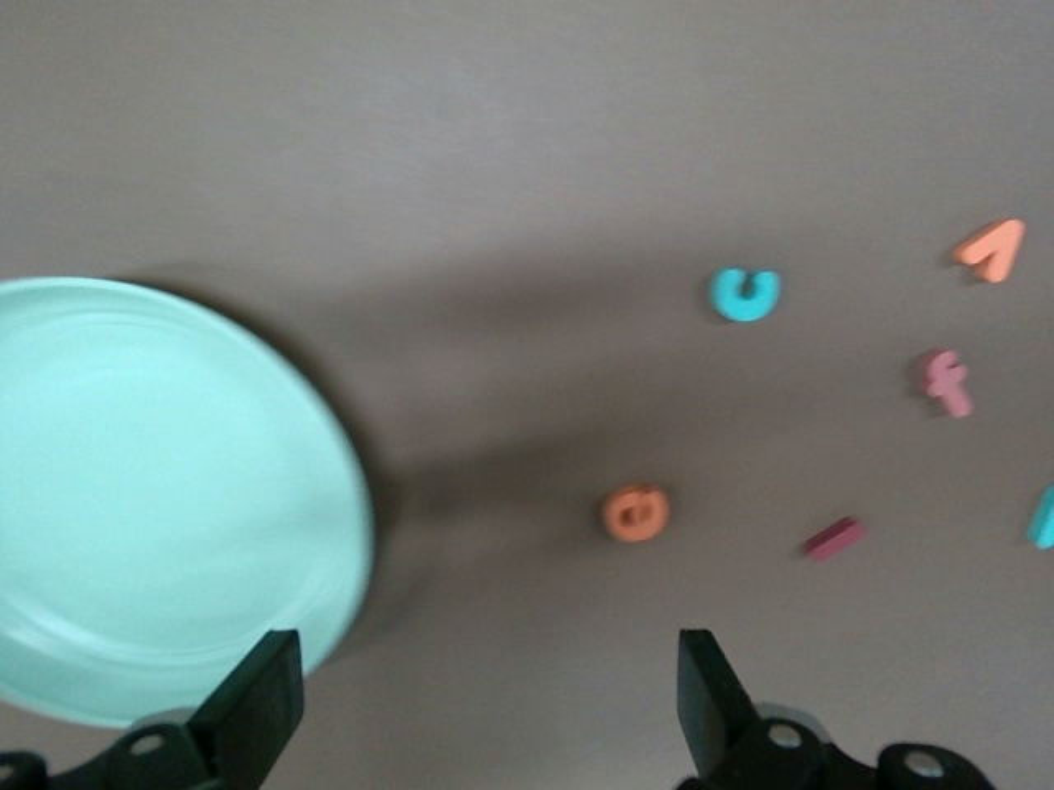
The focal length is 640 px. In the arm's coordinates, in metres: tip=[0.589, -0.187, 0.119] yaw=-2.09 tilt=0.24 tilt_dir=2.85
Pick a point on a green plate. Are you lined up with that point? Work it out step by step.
Green plate: at (150, 496)
Where the gripper would land: (492, 454)
Error right in the image ~ -0.145 m
Error up in the image ~ -0.008 m
Image right, in the arm's axes = (cos(yaw), sin(yaw)) = (cos(-2.09), sin(-2.09)) = (-0.496, -0.868)
Image up, in the arm's axes = (-sin(yaw), cos(yaw)) = (0.868, -0.496)
Move = error right * image right + error up * image up = -0.145 * (-0.496, -0.868) + (-0.008) * (0.868, -0.496) = (0.065, 0.130) m
Target = tip + move = (0.589, -0.187) + (0.065, 0.130) = (0.654, -0.057) m
Length of the move = sqrt(0.065**2 + 0.130**2) = 0.145 m
Lined up (within 0.02 m)? 0.145 >= 0.02, so no
